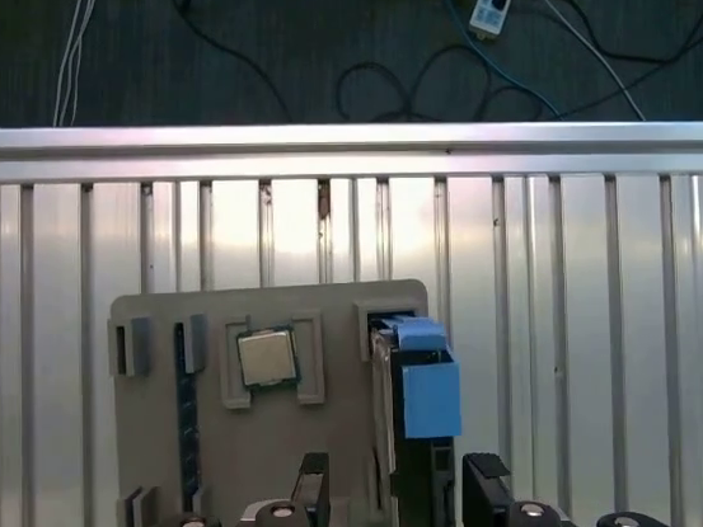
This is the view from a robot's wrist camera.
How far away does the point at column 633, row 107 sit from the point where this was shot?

about 48.2 inches

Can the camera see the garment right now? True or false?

false

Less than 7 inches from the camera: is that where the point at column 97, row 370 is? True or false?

false

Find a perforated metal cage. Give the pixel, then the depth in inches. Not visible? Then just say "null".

null

